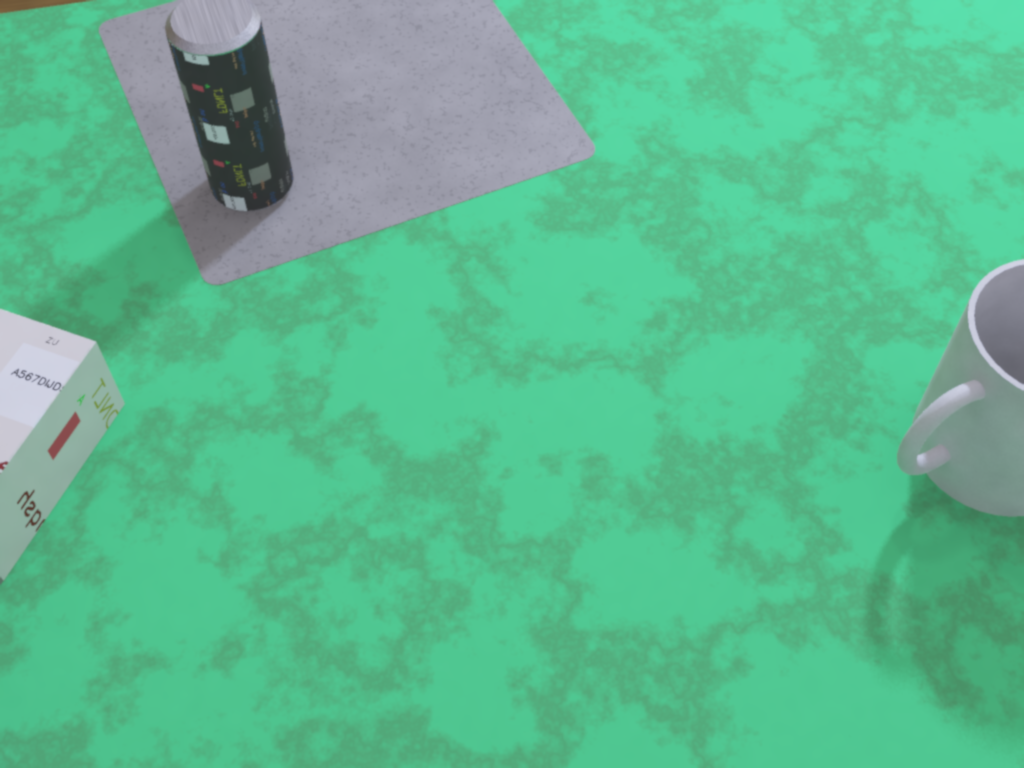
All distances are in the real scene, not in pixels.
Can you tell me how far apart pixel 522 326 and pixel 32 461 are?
0.281m

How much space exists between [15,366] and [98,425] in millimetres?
59

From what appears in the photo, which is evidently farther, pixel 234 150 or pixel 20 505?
pixel 234 150

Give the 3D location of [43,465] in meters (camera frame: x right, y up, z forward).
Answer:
(-0.243, -0.042, 0.648)

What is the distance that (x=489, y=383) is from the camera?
717mm

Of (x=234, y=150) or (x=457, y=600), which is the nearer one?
(x=457, y=600)

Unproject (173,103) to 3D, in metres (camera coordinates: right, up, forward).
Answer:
(-0.230, 0.190, 0.848)

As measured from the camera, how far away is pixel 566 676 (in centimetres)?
61.7

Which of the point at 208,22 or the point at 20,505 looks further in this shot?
the point at 208,22

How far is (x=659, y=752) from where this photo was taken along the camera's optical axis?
1.953ft

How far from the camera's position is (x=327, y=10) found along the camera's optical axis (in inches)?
35.52

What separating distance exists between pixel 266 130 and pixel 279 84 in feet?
0.423

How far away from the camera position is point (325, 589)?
0.644m

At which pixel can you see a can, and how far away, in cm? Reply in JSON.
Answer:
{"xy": [231, 101], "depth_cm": 71.1}

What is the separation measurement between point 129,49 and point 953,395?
60.6cm

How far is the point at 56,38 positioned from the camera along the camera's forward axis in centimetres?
88.6

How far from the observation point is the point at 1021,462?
0.625 m

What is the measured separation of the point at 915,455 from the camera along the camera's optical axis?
624 millimetres
